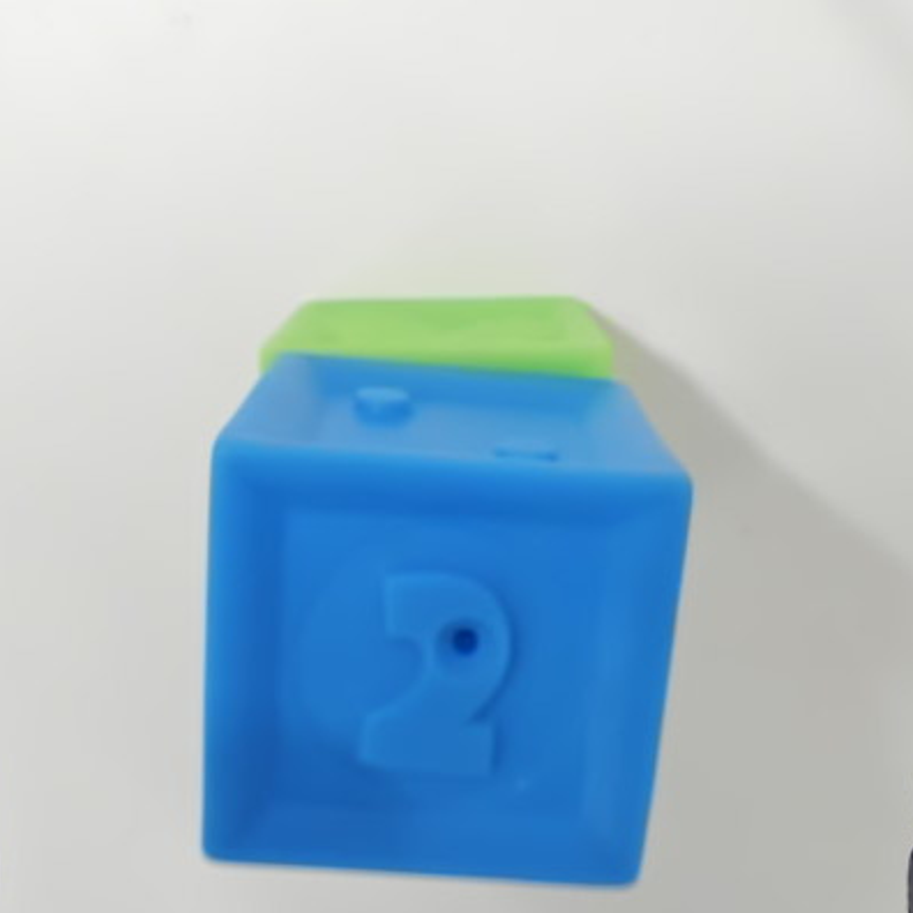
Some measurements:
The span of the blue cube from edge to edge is 5.3 cm.
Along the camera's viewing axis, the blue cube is 13.2 cm out.
